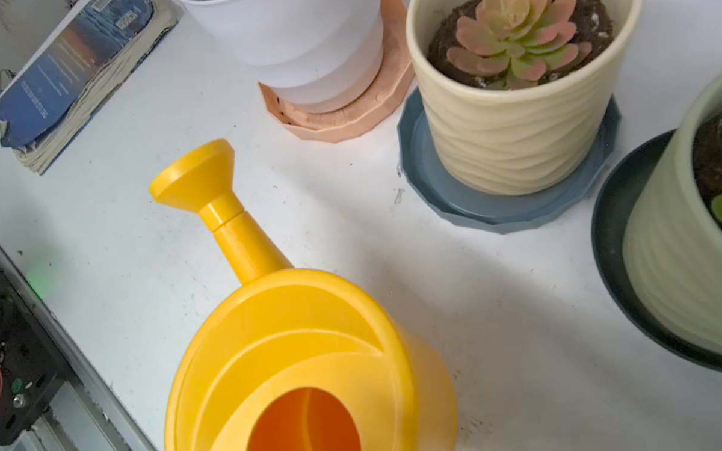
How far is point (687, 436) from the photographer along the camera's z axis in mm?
187

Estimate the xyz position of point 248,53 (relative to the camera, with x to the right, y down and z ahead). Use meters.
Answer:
(-0.069, -0.098, 0.261)

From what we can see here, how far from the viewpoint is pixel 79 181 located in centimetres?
40.9

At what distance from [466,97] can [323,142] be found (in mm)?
163

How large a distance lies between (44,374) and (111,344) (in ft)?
0.185

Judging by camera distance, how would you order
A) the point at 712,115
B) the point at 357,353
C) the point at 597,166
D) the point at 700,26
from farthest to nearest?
1. the point at 700,26
2. the point at 597,166
3. the point at 712,115
4. the point at 357,353

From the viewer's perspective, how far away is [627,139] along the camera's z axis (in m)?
0.253

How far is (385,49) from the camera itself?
0.334 meters

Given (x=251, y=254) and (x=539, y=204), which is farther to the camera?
(x=539, y=204)

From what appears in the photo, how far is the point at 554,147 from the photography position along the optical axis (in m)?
0.206

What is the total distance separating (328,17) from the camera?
0.814 feet

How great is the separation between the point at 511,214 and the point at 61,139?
0.445 metres

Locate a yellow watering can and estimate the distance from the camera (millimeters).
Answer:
(302, 371), 140 millimeters

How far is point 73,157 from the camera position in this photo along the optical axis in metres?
0.425

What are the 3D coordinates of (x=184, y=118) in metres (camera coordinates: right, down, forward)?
(-0.166, -0.093, 0.394)

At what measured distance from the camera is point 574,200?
0.775ft

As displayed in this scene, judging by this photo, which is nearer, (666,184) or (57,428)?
(666,184)

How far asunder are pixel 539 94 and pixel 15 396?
0.418 m
